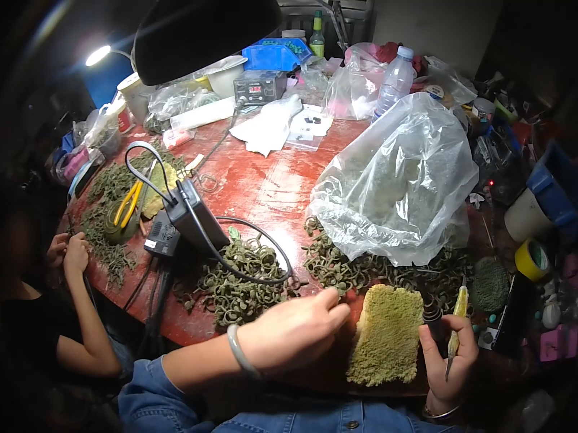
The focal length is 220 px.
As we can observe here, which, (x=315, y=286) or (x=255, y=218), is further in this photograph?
(x=255, y=218)

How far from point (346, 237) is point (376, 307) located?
102mm

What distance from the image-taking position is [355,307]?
296mm

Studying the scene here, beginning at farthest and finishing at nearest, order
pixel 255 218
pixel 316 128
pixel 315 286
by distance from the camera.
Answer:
pixel 316 128 > pixel 255 218 > pixel 315 286

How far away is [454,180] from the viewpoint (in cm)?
20.2

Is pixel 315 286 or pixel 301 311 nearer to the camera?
pixel 301 311

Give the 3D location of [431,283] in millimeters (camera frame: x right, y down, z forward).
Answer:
(228, 109, 294)

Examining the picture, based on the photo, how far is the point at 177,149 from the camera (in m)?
0.503

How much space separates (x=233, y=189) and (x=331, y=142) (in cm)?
23.5

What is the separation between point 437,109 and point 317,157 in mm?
275

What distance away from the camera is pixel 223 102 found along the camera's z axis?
518mm

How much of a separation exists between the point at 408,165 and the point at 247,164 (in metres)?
0.314

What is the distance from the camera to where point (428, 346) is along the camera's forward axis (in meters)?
0.195

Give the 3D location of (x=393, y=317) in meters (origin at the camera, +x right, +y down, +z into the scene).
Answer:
(0.132, 0.131, 0.243)

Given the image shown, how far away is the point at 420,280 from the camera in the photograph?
0.293 m

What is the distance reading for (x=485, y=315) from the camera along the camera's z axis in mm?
248

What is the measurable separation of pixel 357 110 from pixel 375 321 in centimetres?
47.3

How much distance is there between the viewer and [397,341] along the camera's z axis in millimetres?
225

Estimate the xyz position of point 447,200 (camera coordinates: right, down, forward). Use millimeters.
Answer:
(193, -22, 222)

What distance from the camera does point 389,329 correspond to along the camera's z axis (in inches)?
9.27

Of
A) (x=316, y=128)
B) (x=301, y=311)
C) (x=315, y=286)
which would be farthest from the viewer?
(x=316, y=128)

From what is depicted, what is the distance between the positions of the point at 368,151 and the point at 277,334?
0.264 metres
